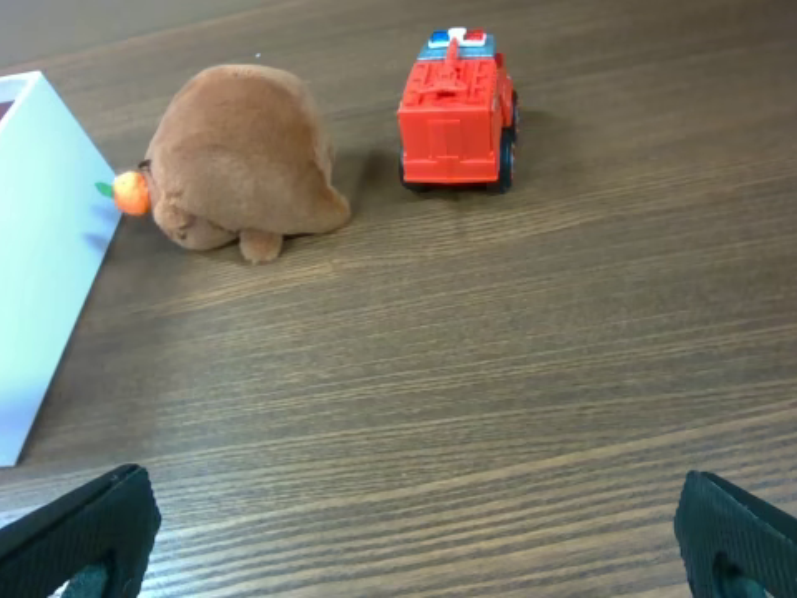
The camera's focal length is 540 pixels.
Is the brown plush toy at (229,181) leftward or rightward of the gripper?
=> Left
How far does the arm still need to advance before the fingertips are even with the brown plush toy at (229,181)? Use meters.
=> 0.197 meters
